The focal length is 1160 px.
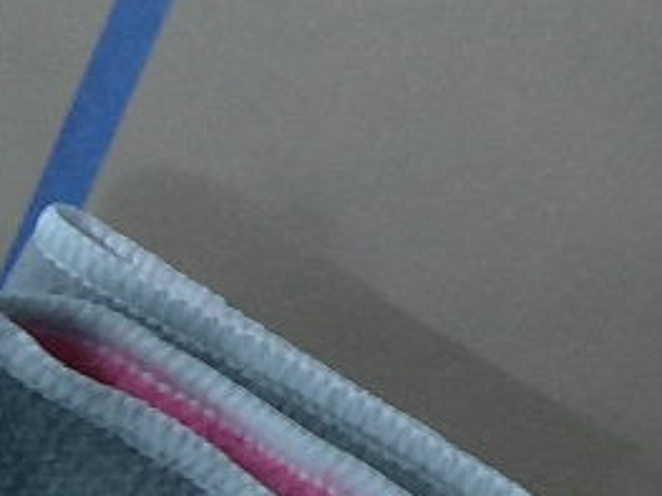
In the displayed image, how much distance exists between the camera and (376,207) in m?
0.172

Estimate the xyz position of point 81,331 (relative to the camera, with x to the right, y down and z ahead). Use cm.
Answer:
(-3.6, 1.2, 17.3)

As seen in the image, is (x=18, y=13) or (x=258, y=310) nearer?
(x=258, y=310)

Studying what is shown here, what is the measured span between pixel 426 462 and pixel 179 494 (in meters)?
0.035

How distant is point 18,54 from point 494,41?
0.084 m

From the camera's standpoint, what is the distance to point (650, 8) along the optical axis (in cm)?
15.5

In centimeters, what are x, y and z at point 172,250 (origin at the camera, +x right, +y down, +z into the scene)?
(-2.5, 0.0, 18.7)

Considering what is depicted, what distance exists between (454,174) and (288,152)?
0.089 feet

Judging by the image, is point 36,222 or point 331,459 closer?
point 331,459

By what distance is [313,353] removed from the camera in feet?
0.578

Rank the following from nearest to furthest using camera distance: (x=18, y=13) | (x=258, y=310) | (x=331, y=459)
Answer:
1. (x=331, y=459)
2. (x=258, y=310)
3. (x=18, y=13)

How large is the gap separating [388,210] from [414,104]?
0.016 meters

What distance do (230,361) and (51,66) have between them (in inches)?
2.47

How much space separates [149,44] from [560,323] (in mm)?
80

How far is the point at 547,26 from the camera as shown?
0.161 m

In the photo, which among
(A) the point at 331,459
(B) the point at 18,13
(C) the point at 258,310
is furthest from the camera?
(B) the point at 18,13

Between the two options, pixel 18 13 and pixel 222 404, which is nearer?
pixel 222 404

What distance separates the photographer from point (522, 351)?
16.2 cm

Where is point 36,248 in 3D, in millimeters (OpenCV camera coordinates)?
(-46, 0, 186)

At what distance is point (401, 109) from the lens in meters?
0.170

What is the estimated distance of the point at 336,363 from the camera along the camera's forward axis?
174 millimetres

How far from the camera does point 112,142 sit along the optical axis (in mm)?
192

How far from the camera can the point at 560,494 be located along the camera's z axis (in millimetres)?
159
